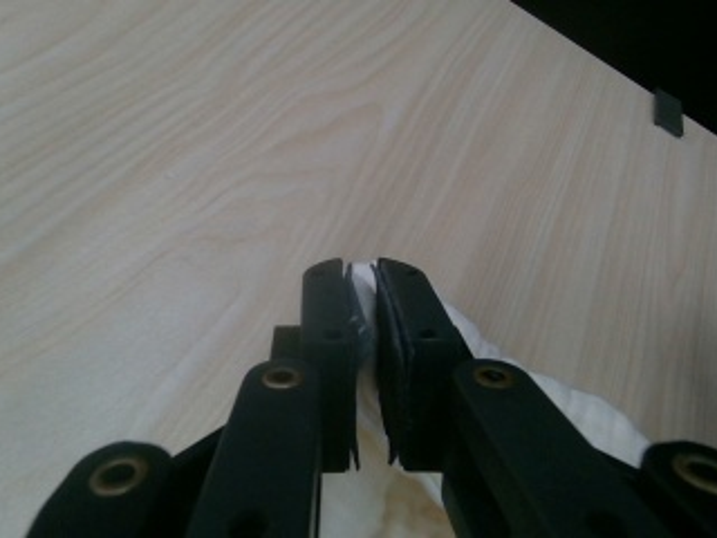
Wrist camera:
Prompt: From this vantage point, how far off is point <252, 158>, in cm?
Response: Approx. 19.4 cm.

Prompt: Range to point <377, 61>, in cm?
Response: Approx. 25.9 cm.

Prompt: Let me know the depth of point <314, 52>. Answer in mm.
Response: Approx. 243 mm.

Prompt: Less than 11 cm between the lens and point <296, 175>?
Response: Nope.

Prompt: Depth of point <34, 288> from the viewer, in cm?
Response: Approx. 13.7 cm.

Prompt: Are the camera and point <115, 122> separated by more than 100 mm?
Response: Yep.

